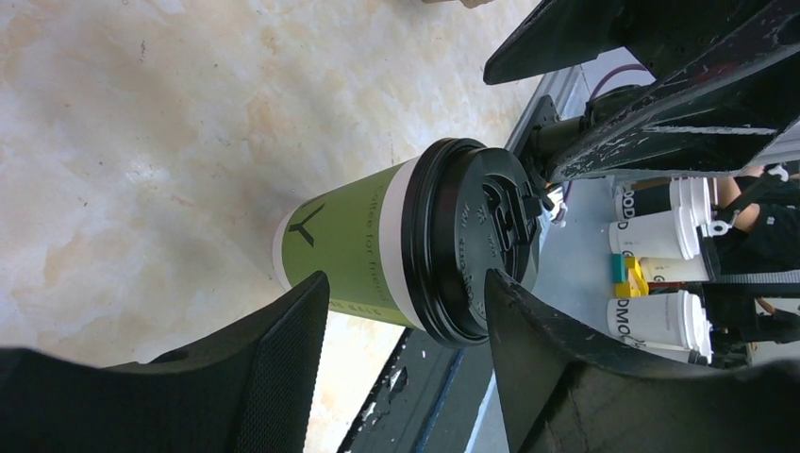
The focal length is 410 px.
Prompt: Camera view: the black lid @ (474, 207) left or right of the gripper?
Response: Right.

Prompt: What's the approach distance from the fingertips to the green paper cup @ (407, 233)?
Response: Around 10 mm.

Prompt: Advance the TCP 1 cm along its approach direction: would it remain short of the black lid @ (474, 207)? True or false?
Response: True.

